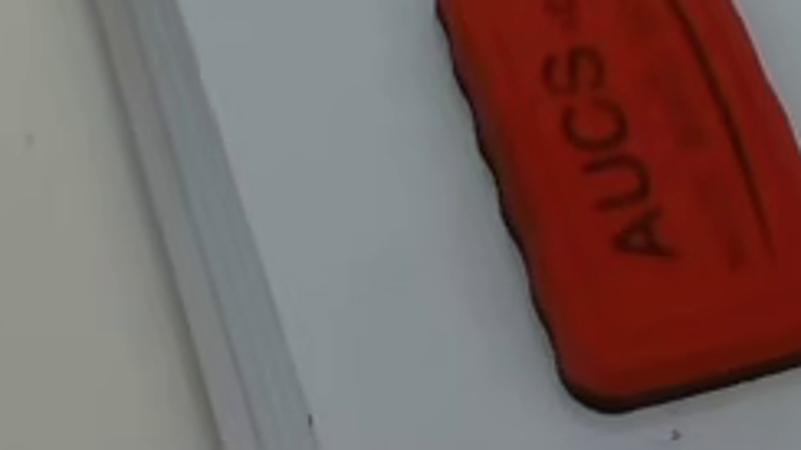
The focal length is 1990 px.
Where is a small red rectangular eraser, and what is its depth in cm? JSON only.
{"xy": [668, 218], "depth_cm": 33.9}
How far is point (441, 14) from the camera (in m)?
0.373
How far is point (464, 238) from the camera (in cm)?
35.3
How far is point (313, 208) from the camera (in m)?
0.354
